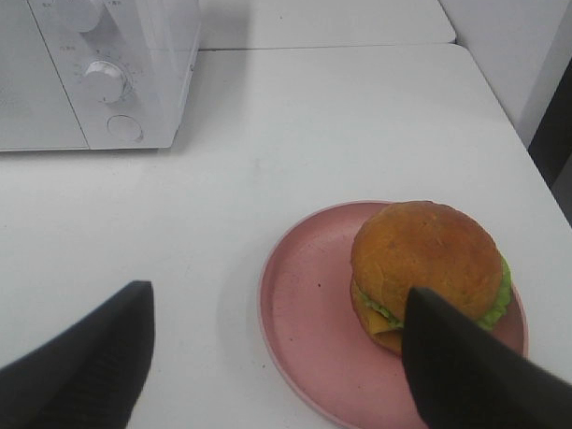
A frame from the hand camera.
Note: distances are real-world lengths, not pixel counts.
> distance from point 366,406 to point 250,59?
497 millimeters
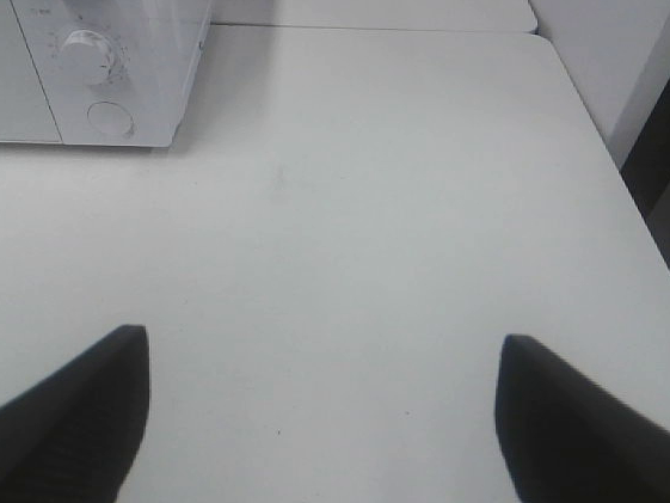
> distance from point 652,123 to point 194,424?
485 millimeters
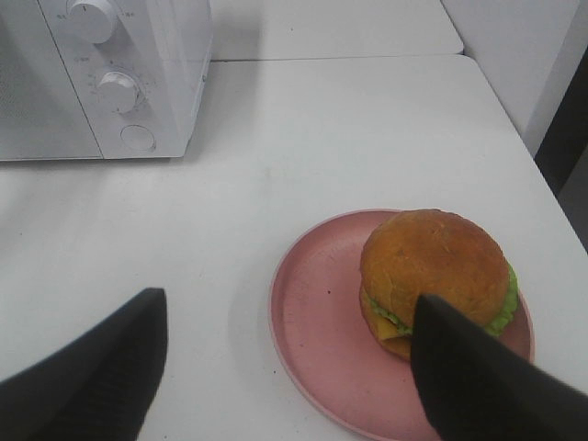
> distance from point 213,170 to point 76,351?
453 millimeters
